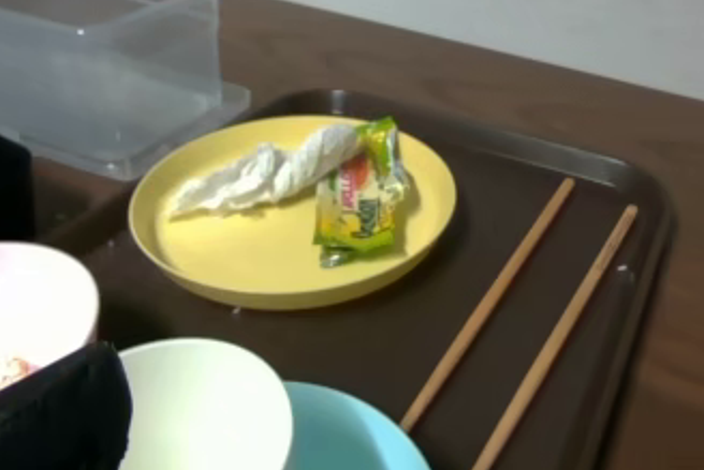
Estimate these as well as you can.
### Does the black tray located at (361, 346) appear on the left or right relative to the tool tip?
left

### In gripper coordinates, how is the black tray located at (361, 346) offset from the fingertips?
left by 4.7 centimetres / down by 15.3 centimetres / forward by 19.0 centimetres

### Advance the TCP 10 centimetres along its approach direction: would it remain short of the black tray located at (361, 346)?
yes

